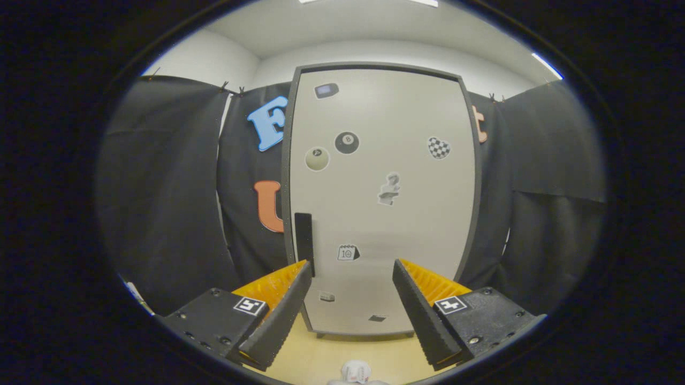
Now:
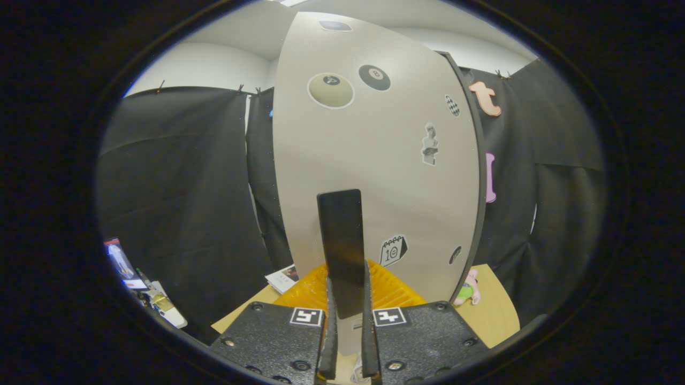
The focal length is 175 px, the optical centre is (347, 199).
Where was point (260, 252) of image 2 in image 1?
[227, 266]
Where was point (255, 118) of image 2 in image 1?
[232, 120]
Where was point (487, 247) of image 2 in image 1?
hidden
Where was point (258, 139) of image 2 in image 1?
[231, 143]
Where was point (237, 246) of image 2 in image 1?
[201, 255]
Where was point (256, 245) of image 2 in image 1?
[219, 254]
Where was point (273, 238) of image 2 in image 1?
[237, 249]
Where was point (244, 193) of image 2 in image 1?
[211, 200]
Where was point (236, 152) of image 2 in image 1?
[208, 156]
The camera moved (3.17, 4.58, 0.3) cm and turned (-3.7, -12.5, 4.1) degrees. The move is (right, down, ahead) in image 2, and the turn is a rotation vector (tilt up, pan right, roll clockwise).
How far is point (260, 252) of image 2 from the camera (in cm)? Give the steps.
Same point in image 1: (227, 266)
Lens distortion: too large to triangulate
Estimated depth ≈ 108.5 cm
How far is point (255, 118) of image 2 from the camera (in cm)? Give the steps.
Same point in image 1: (232, 120)
Lens distortion: too large to triangulate
Estimated depth ≈ 101.8 cm
